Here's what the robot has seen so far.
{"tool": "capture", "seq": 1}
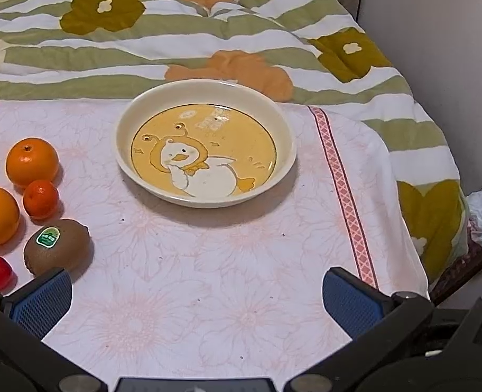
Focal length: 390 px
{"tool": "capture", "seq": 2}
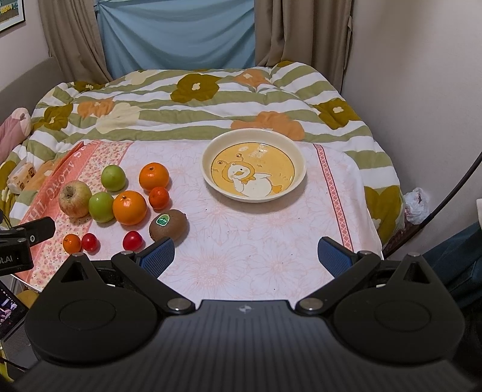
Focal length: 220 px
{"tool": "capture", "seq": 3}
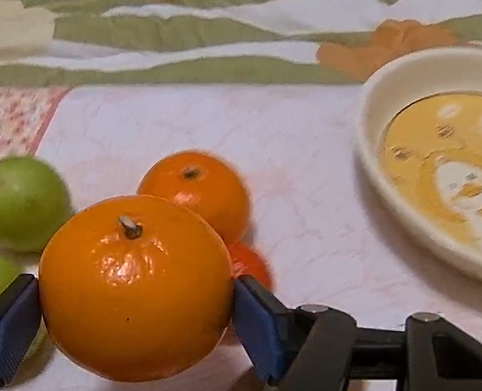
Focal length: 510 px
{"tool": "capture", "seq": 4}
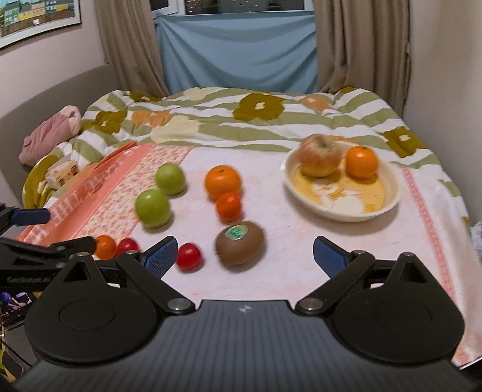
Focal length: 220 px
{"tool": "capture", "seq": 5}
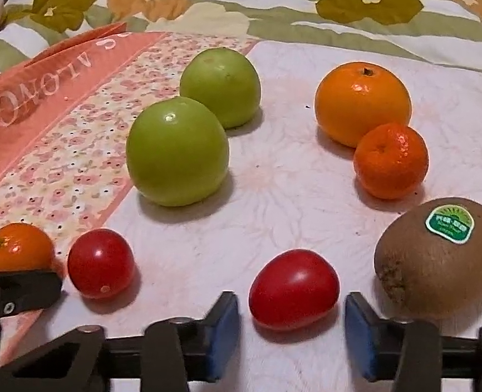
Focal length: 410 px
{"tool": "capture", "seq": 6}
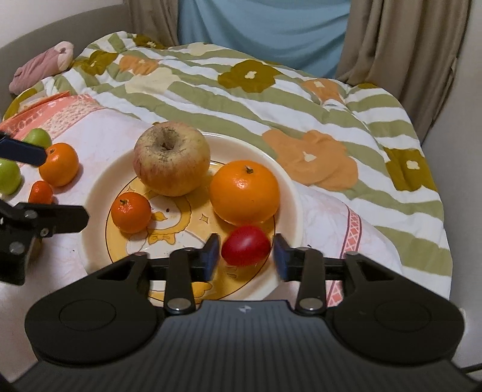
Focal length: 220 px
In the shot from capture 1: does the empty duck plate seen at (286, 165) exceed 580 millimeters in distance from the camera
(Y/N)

N

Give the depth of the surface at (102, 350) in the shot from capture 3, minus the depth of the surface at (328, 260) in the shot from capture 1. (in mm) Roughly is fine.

-250 millimeters

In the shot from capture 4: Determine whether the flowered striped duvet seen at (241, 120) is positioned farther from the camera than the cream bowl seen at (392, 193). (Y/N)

Y

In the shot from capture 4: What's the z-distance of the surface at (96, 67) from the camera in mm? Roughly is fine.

Around 1179 millimeters

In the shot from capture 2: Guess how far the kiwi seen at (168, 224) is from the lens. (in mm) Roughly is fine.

Around 316 millimeters

